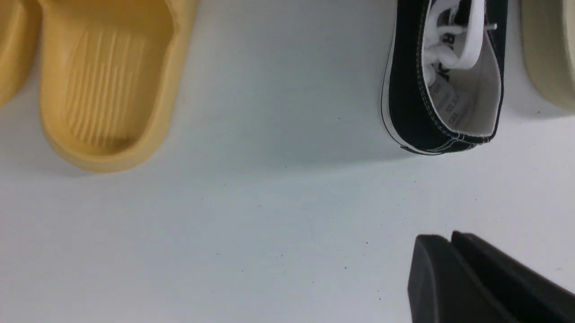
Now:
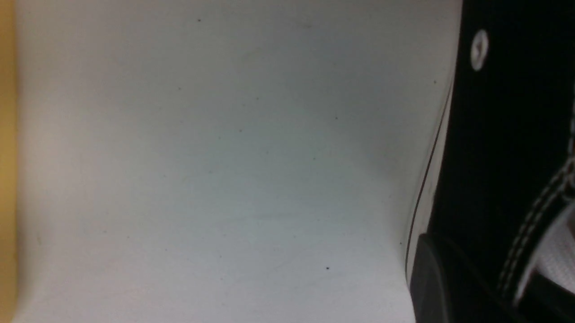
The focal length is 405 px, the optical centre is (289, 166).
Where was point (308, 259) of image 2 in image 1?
[326, 116]
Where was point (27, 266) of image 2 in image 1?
[172, 118]
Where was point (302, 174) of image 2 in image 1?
[324, 67]
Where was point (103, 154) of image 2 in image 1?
[225, 54]
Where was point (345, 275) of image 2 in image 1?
[346, 125]
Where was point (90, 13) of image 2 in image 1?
out of view
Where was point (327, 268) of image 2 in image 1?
[336, 118]
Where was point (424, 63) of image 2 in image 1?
[380, 14]
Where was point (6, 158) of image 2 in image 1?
[183, 46]
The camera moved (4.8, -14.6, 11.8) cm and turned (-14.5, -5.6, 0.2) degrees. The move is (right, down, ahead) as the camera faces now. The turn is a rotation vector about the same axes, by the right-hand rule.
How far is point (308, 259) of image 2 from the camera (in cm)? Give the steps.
Match in image 1: (326, 116)
Lens distortion: small
Without the rotation = (326, 116) rotated by (14.5, 5.6, -0.2) degrees = (370, 4)
Parallax in y = 4 - 259 = -255 px
Pixels from centre = 4 - 166 = -162 px
Depth = (focal length * move down - pixels from centre * move ahead) / parallax = (405 * (-14.6) - (-162) * 11.8) / (-255) = (-5913 - (-1911.6)) / (-255) = -4001.4 / (-255) = 15.7 cm
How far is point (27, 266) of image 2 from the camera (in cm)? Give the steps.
Match in image 1: (172, 118)
Lens distortion: small
Without the rotation = (172, 118) rotated by (14.5, 5.6, -0.2) degrees = (208, 11)
Parallax in y = 11 - 266 = -255 px
Pixels from centre = 11 - 166 = -155 px
Depth = (focal length * move down - pixels from centre * move ahead) / parallax = (405 * (-14.6) - (-155) * 11.8) / (-255) = (-5913 - (-1829)) / (-255) = -4084 / (-255) = 16.0 cm
